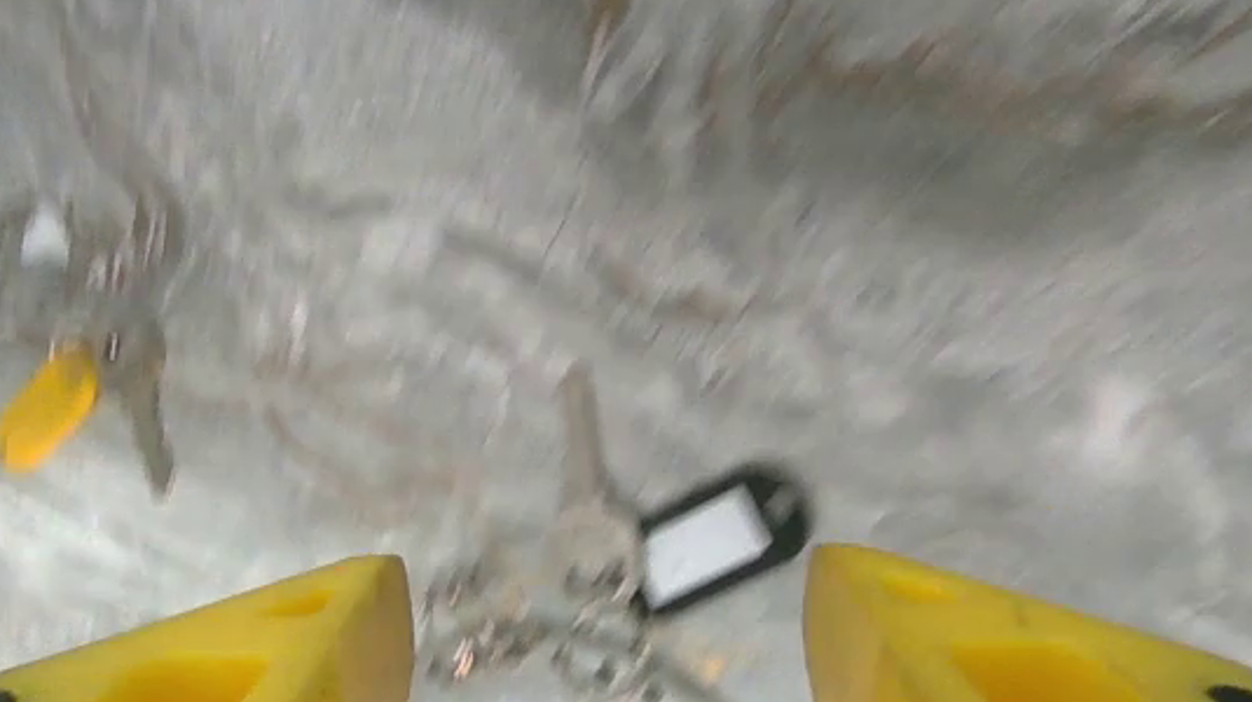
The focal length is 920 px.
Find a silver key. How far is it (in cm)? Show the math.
Pixel: (132, 347)
Edge pixels: (124, 316), (158, 498)
Size in the image = √((158 - 124)² + (498 - 316)²) = 185 px
Real size ≈ 5.5 cm
Distance = focal length · real size / size in the image = 920 · 5.5 / 185 = 27.4 cm
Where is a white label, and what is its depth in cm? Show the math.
Pixel: (719, 539)
Edge pixels: (647, 574), (760, 515)
Size in the image = √((760 - 647)² + (574 - 515)²) = 127 px
Real size ≈ 2.9 cm
Distance = focal length · real size / size in the image = 920 · 2.9 / 127 = 21.0 cm
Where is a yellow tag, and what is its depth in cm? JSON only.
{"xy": [43, 417], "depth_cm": 27.9}
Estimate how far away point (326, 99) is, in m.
0.255
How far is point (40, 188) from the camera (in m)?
0.292
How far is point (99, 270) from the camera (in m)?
0.279
